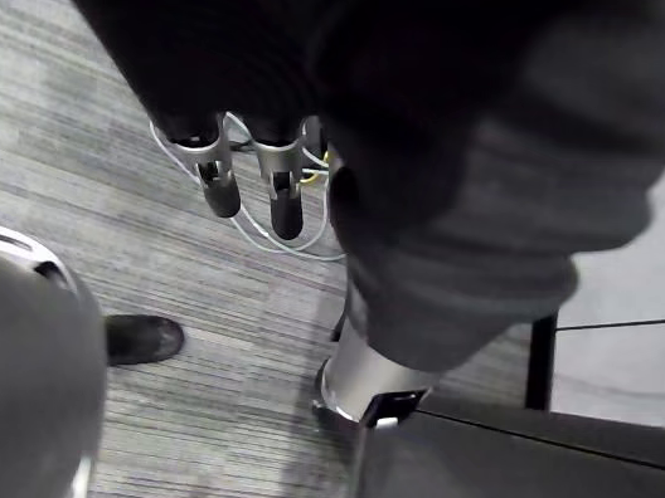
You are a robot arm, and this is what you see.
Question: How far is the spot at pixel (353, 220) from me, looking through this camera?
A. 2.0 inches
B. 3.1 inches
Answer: B

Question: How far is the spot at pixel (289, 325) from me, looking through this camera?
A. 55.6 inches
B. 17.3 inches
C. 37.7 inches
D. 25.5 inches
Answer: D

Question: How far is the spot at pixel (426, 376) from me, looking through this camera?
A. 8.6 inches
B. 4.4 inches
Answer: B

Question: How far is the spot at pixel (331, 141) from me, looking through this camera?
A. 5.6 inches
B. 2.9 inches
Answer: B

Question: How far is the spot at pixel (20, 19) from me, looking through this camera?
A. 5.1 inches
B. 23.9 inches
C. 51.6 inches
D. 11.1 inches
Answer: B

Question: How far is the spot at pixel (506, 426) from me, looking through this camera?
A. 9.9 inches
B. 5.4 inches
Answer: A

